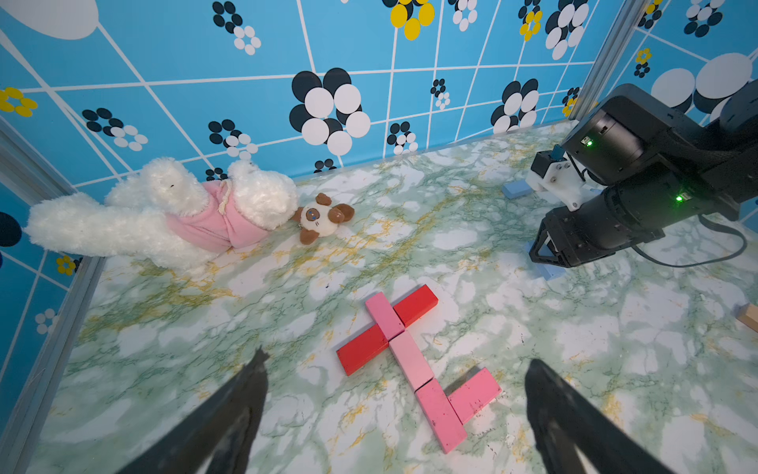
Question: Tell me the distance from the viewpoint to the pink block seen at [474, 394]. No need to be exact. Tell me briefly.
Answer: Estimated at 31 cm.

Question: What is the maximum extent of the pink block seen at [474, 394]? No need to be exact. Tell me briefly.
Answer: About 6 cm, I think.

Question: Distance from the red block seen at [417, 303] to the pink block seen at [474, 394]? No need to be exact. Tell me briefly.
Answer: Around 12 cm, point to point.

